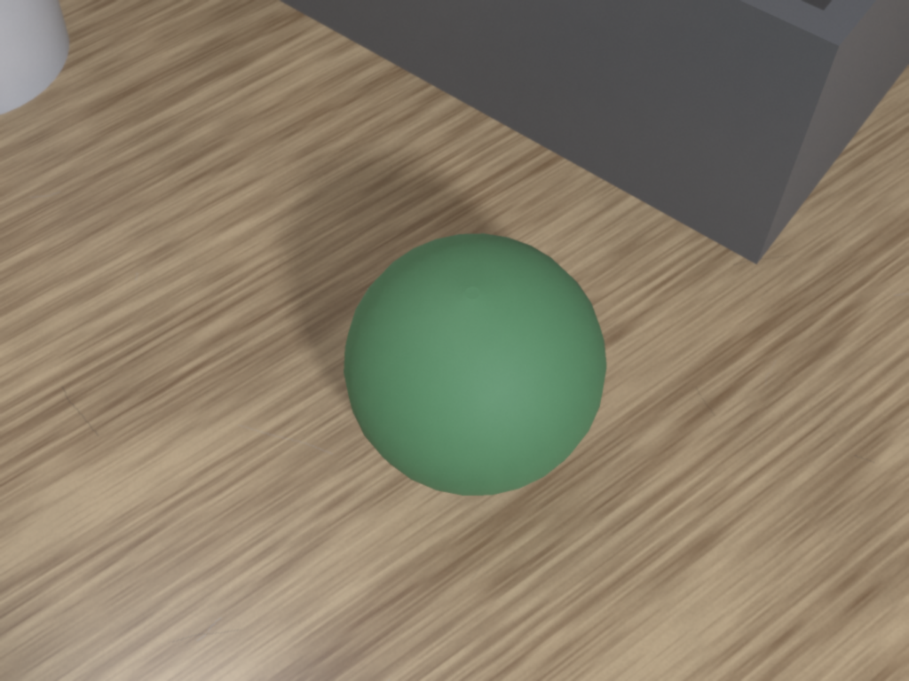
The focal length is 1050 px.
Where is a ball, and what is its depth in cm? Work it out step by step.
Location: (475, 364)
Edge pixels: (383, 272), (567, 457)
Span in the image = sqrt((567 - 383)^2 + (457 - 272)^2) = 261 px
Physical span ≈ 5.4 cm
Distance from the camera = focal length * physical span / span in the image = 1050 * 5.4 / 261 = 21.7 cm
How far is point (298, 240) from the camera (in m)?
0.282
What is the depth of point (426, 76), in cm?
30.8
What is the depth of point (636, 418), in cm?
25.2
